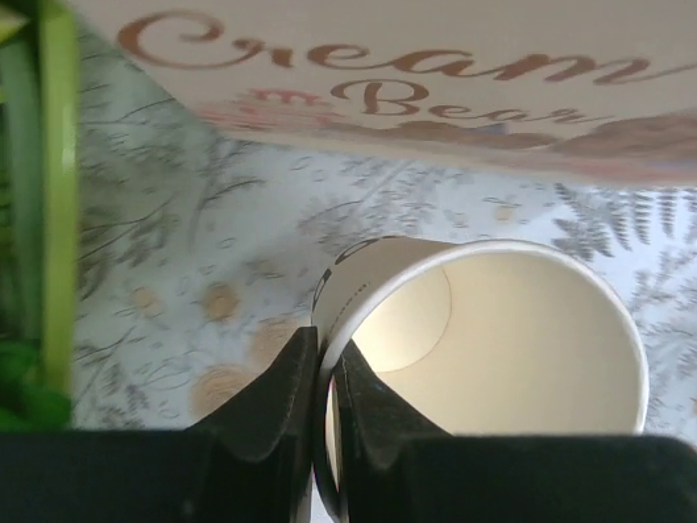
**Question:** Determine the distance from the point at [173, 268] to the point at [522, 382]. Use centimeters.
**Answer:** Approximately 17.5 cm.

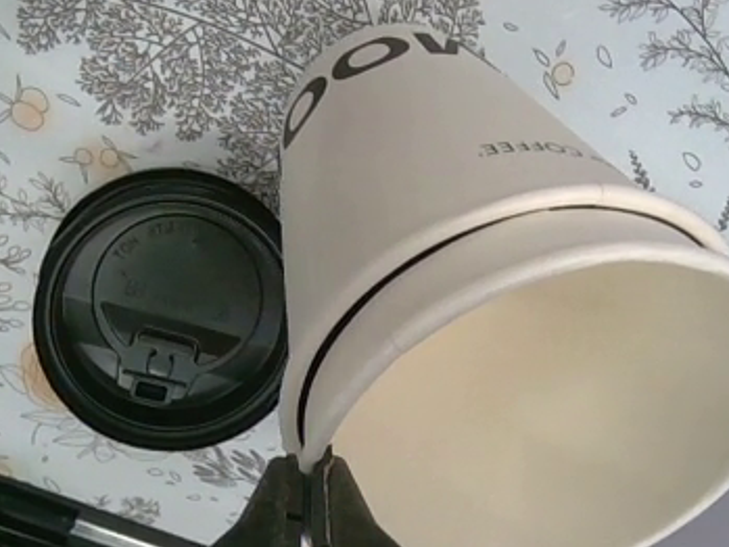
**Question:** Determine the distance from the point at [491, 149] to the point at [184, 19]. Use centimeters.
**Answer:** Approximately 15.9 cm.

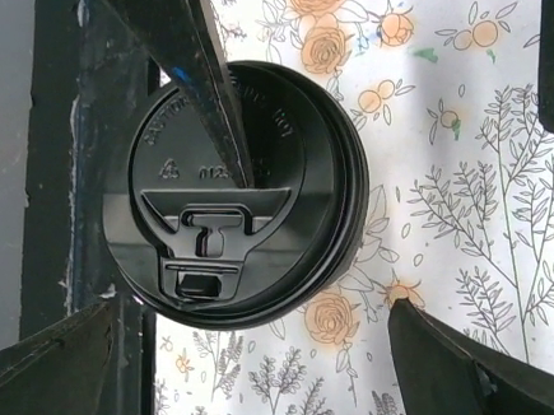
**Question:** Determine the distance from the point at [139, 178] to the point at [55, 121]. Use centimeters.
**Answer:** Approximately 25.1 cm.

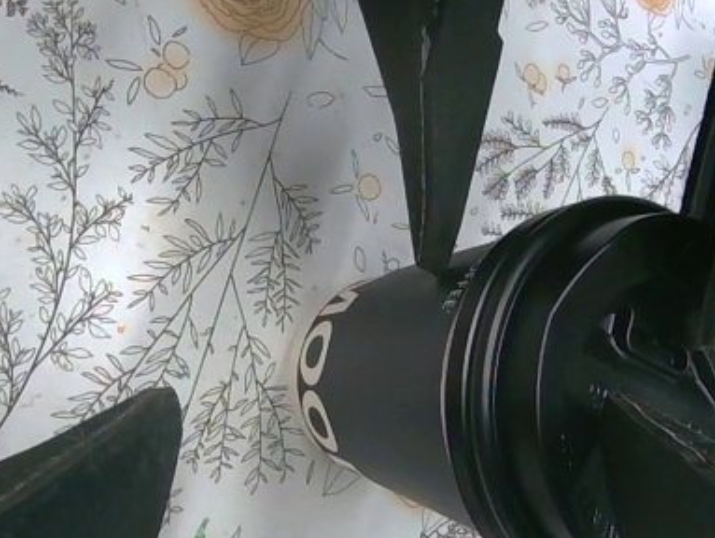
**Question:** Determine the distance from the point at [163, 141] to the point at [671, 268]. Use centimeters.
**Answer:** Approximately 14.5 cm.

